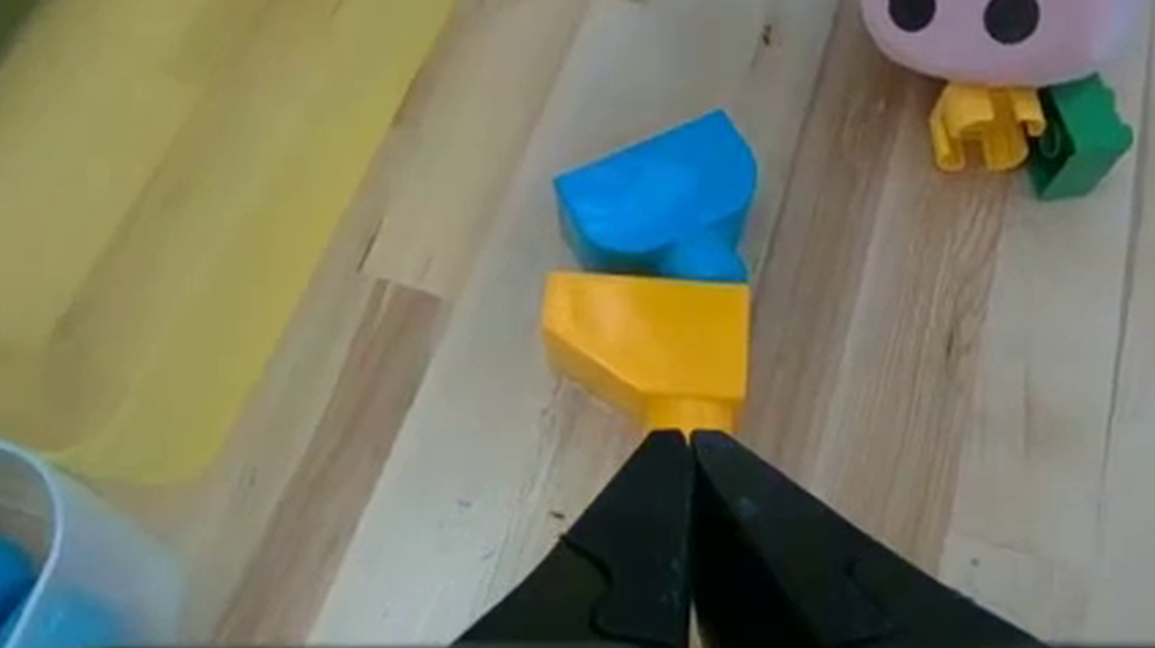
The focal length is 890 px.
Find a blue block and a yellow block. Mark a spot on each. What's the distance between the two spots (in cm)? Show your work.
Blue block: pixel (655, 197), depth ≈ 28.8 cm
Yellow block: pixel (646, 336), depth ≈ 26.6 cm
Gap across the image ≈ 4.5 cm
Depth gap = 28.8 - 26.6 = 2.2 cm
Total distance = √(gap across the image² + depth gap²) = √(4.5² + 2.2²) = 5.0 cm
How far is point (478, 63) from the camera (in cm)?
35.1
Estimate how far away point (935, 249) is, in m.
0.313
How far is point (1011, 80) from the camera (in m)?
0.290
